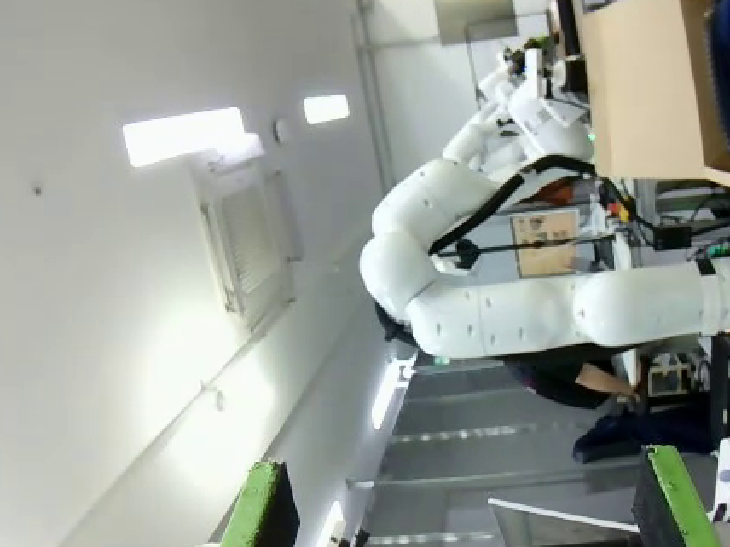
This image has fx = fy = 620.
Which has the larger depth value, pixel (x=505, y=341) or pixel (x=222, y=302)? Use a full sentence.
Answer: Of pixel (x=505, y=341) and pixel (x=222, y=302), the more remote from the camera is pixel (x=222, y=302).
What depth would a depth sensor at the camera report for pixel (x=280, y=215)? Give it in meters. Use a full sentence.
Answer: Relative to the camera, pixel (x=280, y=215) sits at a depth of 3.49 meters.
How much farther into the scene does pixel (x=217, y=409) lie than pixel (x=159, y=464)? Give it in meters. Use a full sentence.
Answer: In this image, pixel (x=217, y=409) is behind pixel (x=159, y=464) by roughly 0.43 meters.
